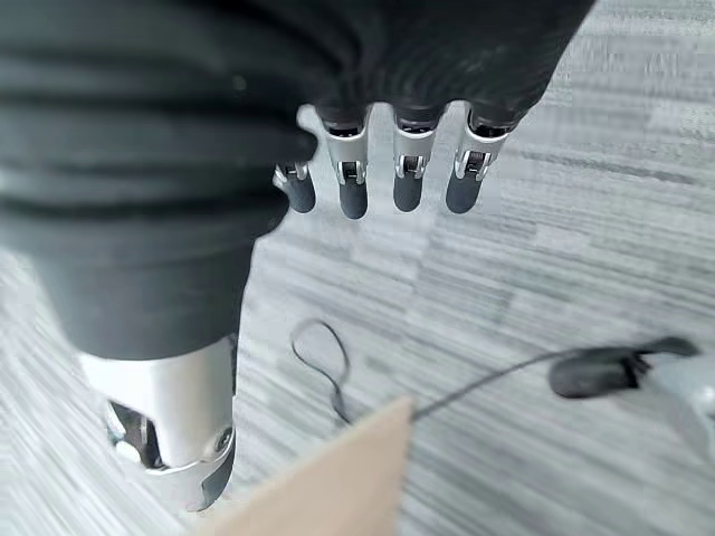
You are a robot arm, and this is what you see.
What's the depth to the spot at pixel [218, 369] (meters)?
0.062 m
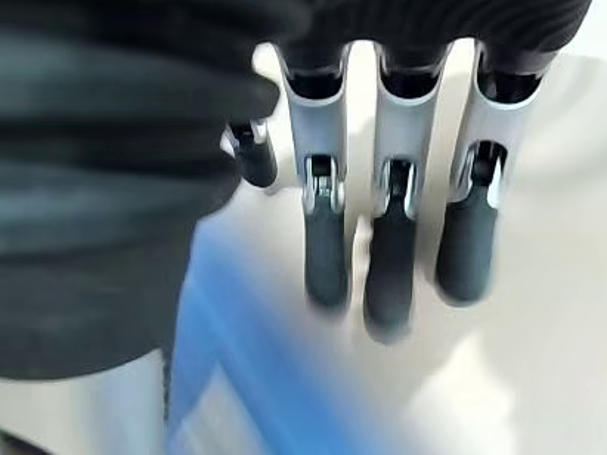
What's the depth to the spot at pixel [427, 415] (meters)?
0.164 m
